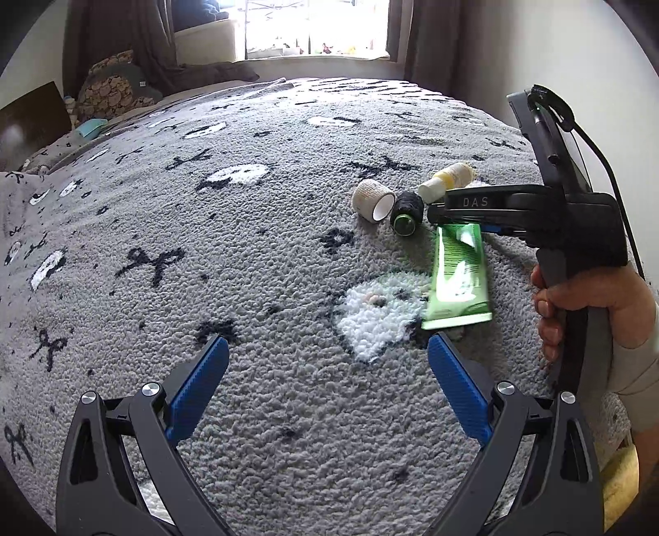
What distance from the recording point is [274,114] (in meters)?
0.449

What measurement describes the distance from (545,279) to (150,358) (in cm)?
26.4

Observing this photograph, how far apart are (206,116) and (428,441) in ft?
2.334

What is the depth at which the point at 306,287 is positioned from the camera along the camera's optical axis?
17.4cm

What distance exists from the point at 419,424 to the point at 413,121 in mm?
520

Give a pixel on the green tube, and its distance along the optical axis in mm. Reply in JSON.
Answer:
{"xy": [459, 271], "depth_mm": 158}

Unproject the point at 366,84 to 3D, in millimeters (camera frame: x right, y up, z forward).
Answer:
(149, 746, 850)

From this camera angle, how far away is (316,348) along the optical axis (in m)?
0.143

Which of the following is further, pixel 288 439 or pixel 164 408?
pixel 288 439

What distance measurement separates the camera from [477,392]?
68mm

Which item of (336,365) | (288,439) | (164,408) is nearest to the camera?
(164,408)

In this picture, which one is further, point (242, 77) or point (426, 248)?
point (242, 77)

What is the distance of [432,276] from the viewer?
0.182m

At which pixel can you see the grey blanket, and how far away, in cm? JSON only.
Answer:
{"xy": [246, 256], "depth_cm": 19.3}

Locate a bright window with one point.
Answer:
(317, 29)

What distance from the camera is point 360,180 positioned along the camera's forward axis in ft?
0.882

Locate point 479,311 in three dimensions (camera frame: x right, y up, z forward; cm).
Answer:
(9.2, -2.8, 13.7)

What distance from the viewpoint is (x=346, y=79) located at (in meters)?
0.946

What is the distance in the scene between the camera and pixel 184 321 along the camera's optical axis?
15.2 centimetres

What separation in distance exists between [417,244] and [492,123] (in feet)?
2.111
